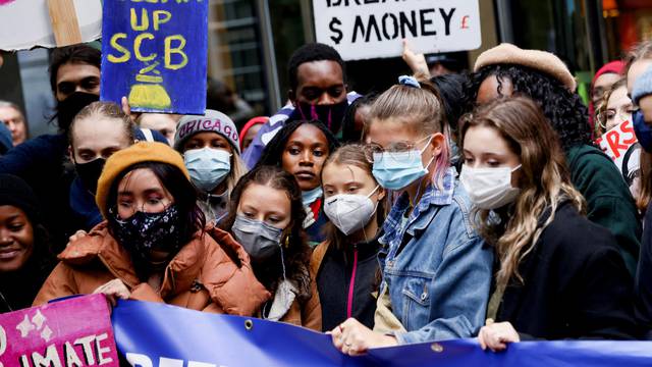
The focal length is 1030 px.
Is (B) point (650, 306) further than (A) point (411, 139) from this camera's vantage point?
No

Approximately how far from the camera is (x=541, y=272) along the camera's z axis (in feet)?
11.2

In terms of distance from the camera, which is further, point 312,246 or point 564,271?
point 312,246

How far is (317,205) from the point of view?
557 centimetres

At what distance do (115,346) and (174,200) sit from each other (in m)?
0.64

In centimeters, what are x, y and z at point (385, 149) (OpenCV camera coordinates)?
(24, -14, 413)

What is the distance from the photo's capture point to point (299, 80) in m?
6.33

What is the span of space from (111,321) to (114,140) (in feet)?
3.56

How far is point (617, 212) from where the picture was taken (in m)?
3.88

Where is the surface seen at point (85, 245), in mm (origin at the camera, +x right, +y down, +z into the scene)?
(-998, 255, 4285)

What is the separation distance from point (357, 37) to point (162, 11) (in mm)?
1446

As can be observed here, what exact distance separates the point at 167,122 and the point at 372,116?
9.68 feet

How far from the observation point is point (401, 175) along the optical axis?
402cm

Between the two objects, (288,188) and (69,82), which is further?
(69,82)

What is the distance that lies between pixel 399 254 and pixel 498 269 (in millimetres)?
478

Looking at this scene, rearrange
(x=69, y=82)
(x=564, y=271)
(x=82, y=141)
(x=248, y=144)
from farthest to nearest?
(x=248, y=144)
(x=69, y=82)
(x=82, y=141)
(x=564, y=271)

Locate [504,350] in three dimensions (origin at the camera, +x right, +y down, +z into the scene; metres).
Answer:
(0.59, 0.55, 3.42)

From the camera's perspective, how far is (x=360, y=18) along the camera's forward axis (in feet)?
20.3

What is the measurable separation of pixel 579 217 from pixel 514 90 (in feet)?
3.69

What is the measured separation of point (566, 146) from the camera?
4.21 metres

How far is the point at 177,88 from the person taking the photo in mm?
5133

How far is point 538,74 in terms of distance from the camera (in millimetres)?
4488

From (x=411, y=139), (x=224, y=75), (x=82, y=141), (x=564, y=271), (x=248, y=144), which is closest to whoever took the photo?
(x=564, y=271)
